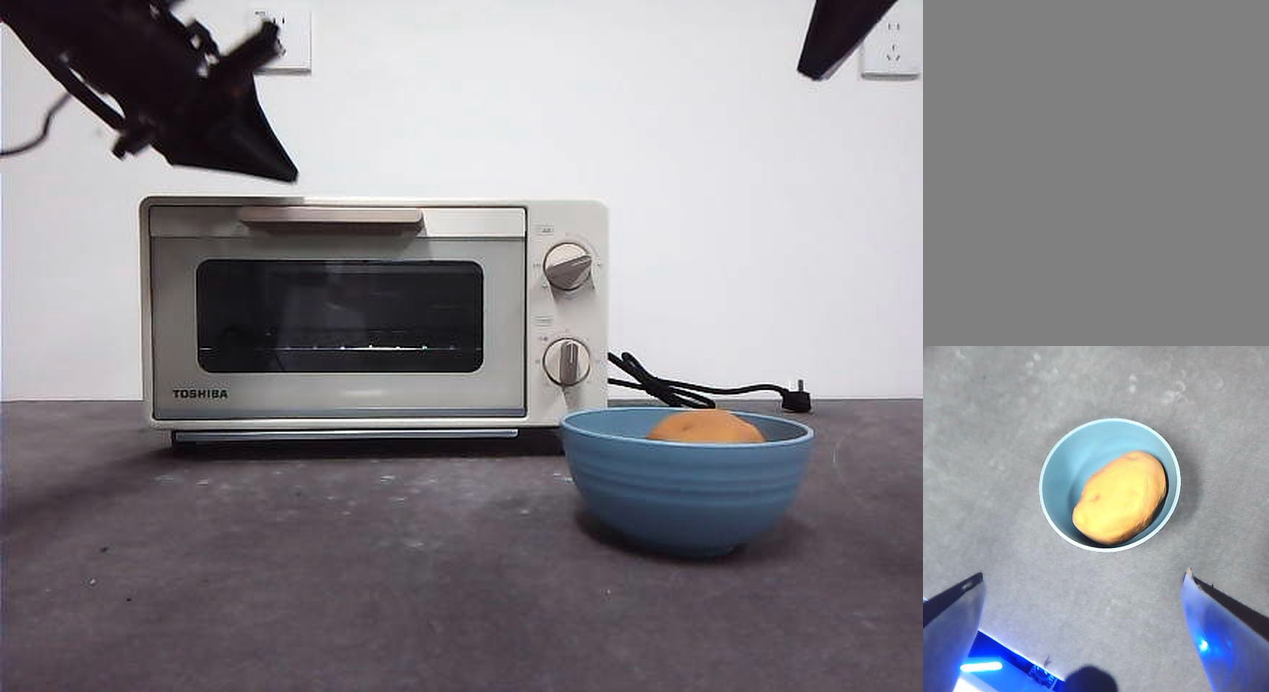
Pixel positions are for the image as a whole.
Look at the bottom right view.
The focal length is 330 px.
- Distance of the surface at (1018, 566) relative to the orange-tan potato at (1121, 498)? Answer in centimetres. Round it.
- about 13cm
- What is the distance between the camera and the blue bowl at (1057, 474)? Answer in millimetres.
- about 311mm
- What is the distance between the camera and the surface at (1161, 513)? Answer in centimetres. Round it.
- about 30cm
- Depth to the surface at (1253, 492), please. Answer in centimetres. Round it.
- about 32cm
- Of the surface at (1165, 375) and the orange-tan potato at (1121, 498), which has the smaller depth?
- the orange-tan potato at (1121, 498)
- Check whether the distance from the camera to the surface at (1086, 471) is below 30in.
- yes
